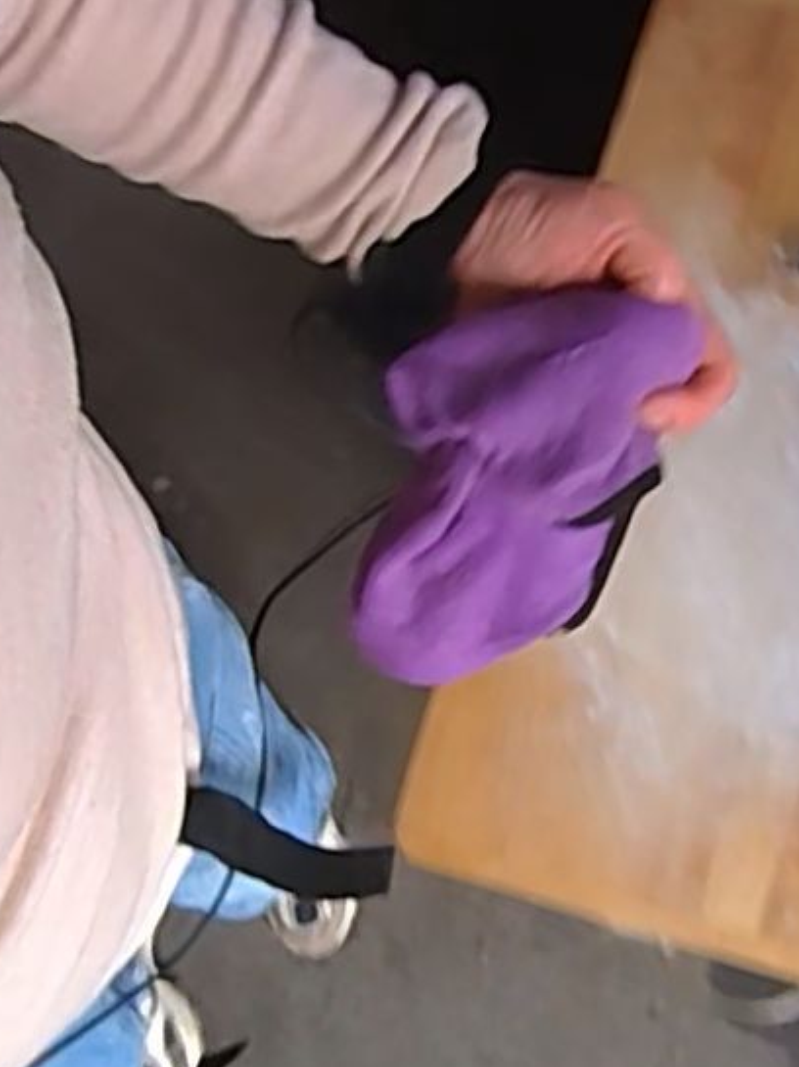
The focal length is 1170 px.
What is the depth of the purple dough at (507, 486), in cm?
44.7
